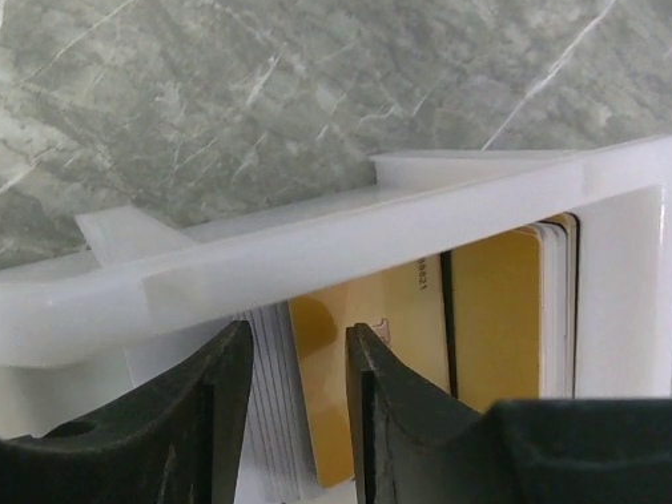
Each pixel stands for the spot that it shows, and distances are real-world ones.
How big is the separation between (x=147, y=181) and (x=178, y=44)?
0.124ft

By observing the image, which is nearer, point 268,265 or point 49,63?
point 268,265

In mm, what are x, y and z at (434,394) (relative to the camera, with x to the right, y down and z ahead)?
(17, 25, 90)

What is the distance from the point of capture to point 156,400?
0.087 meters

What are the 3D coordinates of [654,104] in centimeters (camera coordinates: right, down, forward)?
(14.7, -6.8, 24.8)

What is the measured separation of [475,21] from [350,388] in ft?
0.443

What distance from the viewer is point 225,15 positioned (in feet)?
0.476

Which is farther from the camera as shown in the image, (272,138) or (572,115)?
(572,115)

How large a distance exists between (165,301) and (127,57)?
0.090 m

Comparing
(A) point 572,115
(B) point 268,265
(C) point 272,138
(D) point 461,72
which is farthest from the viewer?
(A) point 572,115

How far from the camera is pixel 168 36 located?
13.8cm

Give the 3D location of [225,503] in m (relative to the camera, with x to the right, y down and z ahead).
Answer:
(-0.026, 0.058, 0.118)

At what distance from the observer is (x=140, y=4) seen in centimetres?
13.4

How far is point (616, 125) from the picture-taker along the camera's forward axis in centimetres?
23.7

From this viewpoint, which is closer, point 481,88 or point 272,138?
point 272,138

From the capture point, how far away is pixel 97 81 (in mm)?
132

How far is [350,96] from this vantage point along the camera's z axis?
169mm

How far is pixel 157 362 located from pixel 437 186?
0.093 meters

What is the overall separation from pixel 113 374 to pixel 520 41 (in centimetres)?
18.3

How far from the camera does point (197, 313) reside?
2.93 inches

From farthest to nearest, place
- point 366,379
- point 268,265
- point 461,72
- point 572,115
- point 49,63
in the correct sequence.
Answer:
point 572,115, point 461,72, point 49,63, point 366,379, point 268,265

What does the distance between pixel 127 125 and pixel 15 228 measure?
3.8 cm

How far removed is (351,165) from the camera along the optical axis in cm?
17.3
